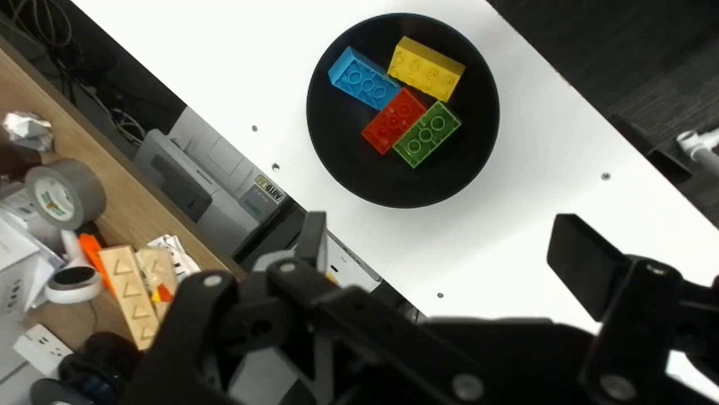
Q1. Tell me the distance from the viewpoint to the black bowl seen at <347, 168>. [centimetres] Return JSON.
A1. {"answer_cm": 41.2}

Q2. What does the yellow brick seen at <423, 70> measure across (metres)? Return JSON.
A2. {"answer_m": 0.035}

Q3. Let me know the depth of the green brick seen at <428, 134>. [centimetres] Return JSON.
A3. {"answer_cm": 39.2}

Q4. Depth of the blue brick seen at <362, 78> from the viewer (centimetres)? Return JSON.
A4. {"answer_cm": 37.9}

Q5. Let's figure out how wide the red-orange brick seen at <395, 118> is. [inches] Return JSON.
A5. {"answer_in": 1.2}

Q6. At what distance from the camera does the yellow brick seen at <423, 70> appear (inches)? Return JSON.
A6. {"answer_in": 14.1}

